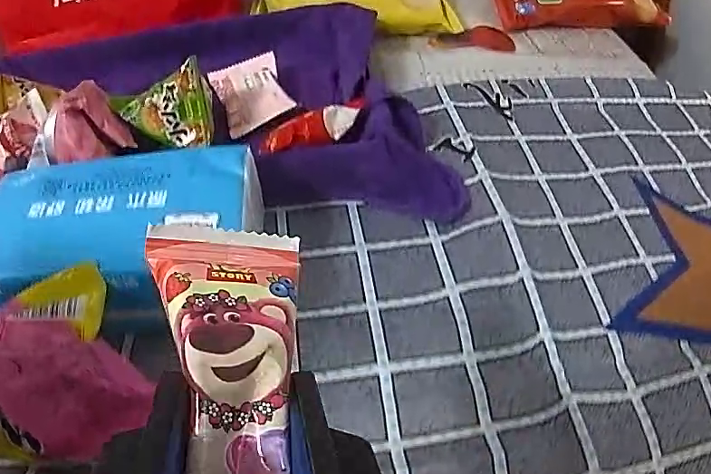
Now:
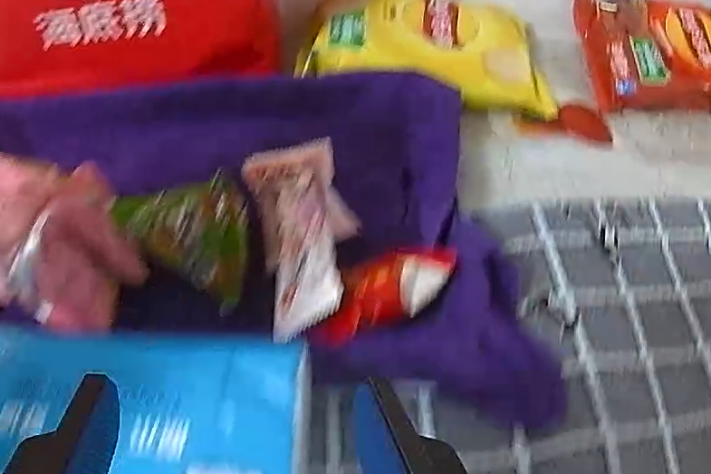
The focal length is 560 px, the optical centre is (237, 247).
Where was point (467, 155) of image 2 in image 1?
[387, 59]
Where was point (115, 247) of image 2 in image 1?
[113, 126]
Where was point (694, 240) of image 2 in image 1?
[583, 103]
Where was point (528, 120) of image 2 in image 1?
[440, 38]
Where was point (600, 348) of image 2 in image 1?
[497, 169]
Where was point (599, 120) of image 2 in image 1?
[504, 35]
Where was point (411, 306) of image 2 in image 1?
[334, 131]
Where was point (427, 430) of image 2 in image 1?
[356, 230]
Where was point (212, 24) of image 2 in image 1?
out of view
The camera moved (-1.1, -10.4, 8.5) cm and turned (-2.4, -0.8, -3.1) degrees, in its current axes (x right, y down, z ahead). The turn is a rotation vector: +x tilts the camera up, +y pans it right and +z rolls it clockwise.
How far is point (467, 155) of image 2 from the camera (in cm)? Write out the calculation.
In image 1: (387, 59)
Lens distortion: too large to triangulate
Depth by eye ≈ 34.2 cm
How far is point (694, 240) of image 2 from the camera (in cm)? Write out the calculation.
In image 1: (583, 103)
Lens distortion: too large to triangulate
Depth by eye ≈ 26.1 cm
